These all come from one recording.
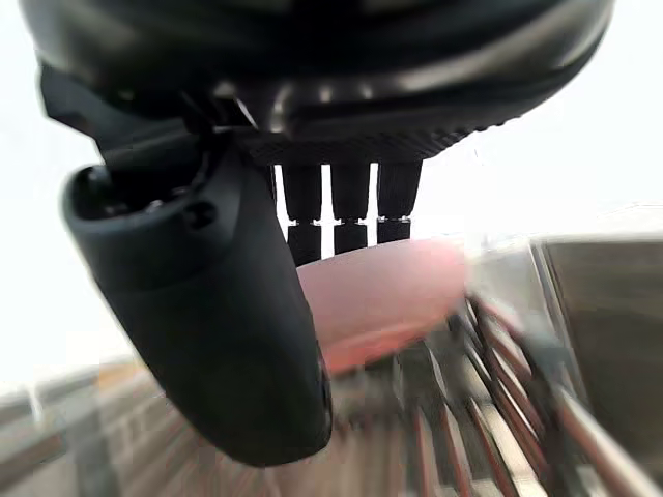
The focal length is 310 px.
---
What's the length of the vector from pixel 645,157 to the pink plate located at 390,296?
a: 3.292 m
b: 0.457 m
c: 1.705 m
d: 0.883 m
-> b
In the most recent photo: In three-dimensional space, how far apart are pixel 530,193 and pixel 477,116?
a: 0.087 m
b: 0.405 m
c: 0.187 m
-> b
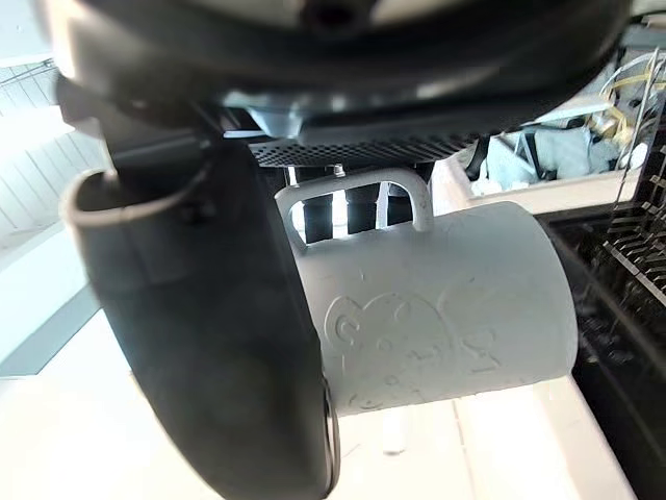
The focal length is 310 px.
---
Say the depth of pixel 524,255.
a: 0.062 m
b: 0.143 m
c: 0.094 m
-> c
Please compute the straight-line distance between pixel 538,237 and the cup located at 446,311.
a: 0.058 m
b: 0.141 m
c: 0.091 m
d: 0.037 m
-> d
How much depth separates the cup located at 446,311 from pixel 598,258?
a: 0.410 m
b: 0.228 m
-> a
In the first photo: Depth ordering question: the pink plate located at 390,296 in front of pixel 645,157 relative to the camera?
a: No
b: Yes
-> b
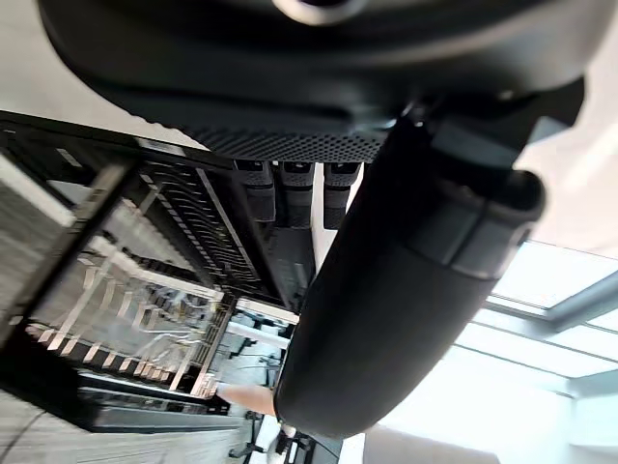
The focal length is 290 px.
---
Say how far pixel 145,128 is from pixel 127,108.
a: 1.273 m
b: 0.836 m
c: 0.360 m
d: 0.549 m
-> c
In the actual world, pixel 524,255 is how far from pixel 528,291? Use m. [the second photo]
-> 0.011 m
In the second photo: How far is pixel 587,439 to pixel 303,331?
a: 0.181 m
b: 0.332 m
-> b
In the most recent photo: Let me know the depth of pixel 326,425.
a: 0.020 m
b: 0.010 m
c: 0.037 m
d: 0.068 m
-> d
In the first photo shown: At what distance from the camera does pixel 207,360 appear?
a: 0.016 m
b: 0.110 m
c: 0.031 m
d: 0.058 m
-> d
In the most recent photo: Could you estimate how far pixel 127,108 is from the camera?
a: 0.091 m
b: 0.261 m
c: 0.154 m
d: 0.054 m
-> d
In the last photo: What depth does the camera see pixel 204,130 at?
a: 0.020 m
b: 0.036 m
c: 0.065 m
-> c
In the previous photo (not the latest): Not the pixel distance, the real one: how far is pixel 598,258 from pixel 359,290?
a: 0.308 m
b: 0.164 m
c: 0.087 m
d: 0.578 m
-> d
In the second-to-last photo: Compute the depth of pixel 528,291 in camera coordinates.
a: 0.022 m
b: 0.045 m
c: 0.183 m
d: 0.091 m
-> d
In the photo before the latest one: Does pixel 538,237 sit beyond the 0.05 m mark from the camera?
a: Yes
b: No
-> a
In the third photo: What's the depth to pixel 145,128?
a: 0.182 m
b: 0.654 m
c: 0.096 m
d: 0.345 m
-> d
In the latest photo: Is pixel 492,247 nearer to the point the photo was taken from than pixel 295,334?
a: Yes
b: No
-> a
